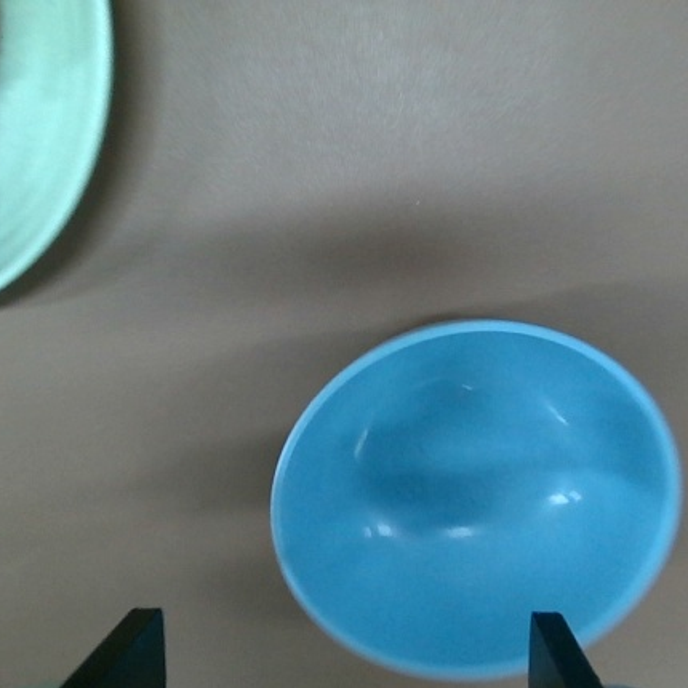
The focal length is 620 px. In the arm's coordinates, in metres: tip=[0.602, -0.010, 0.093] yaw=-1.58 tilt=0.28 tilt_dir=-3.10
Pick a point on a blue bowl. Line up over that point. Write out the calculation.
Blue bowl: pixel (477, 479)
Going straight down, the gripper lands at: (358, 475)
Error right in the image ≈ 0.046 m
Error up in the image ≈ -0.005 m
Image right, in the arm's axes = (cos(yaw), sin(yaw)) = (cos(-1.58), sin(-1.58)) = (-0.009, -1.000)
Image up, in the arm's axes = (-sin(yaw), cos(yaw)) = (1.000, -0.009)
Move = error right × image right + error up × image up = 0.046 × (-0.009, -1.000) + (-0.005) × (1.000, -0.009) = (-0.005, -0.046) m
Target = tip + move = (0.602, -0.010) + (-0.005, -0.046) = (0.597, -0.056) m
Distance to move = √((-0.005)² + (-0.046)²) = 0.046 m
Lined up to begin with (within 0.02 m)? 0.046 ≥ 0.02, so no
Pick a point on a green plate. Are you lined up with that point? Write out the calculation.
Green plate: pixel (55, 44)
Going straight down, the gripper lands at: (358, 475)
Error right in the image ≈ -0.091 m
Error up in the image ≈ 0.150 m
Image right, in the arm's axes = (cos(yaw), sin(yaw)) = (cos(-1.58), sin(-1.58)) = (-0.009, -1.000)
Image up, in the arm's axes = (-sin(yaw), cos(yaw)) = (1.000, -0.009)
Move = error right × image right + error up × image up = -0.091 × (-0.009, -1.000) + 0.150 × (1.000, -0.009) = (0.151, 0.090) m
Target = tip + move = (0.602, -0.010) + (0.151, 0.090) = (0.753, 0.080) m
Distance to move = √(0.151² + 0.090²) = 0.176 m
Lined up (within 0.02 m)? 0.176 ≥ 0.02, so no
